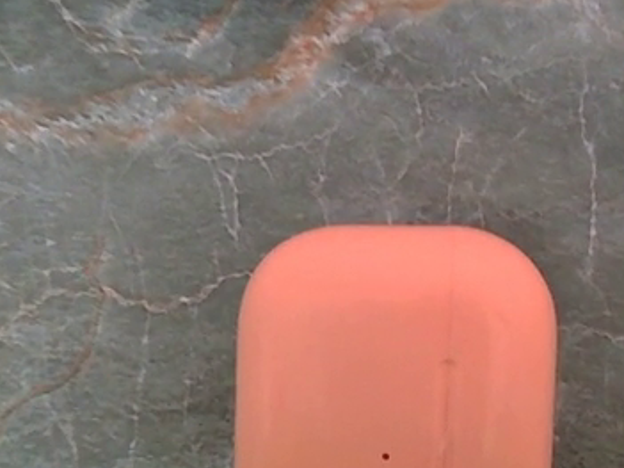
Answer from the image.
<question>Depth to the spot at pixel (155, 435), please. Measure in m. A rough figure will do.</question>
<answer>0.12</answer>
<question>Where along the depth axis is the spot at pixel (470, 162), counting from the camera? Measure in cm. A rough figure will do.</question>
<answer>11</answer>
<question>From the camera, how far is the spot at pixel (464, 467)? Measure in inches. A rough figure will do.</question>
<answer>3</answer>
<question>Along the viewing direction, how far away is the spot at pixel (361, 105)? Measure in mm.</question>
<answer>112</answer>
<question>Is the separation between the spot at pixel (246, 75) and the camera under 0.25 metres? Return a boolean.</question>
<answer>true</answer>
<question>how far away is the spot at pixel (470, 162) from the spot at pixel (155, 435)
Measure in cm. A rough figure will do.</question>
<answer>7</answer>
